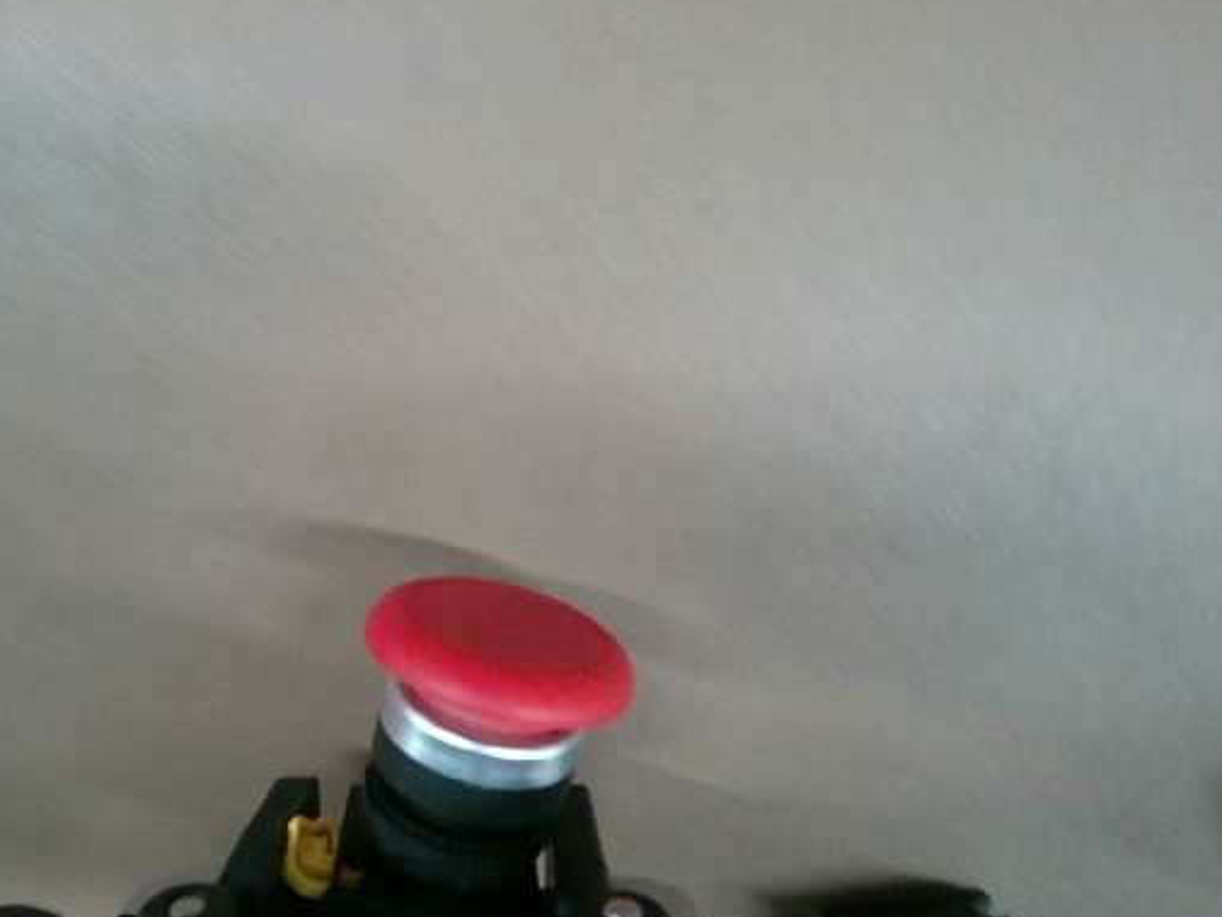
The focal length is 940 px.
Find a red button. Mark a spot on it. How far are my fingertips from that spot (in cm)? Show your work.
Where the fingertips would meet: at (430, 873), depth ≈ 16.4 cm
Red button: at (506, 664), depth ≈ 12.8 cm
Forward = object depth − fingertip depth = 12.8 − 16.4 = -3.6 cm
Right of the fingertips ≈ 1.3 cm
Down from the fingertips ≈ -4.2 cm
Total distance = √(forward² + right² + down²) = √((-3.6)² + 1.3² + (-4.2)²) = 5.7 cm
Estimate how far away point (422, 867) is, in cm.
13.1
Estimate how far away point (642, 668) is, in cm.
16.9
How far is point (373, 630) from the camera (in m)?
0.132
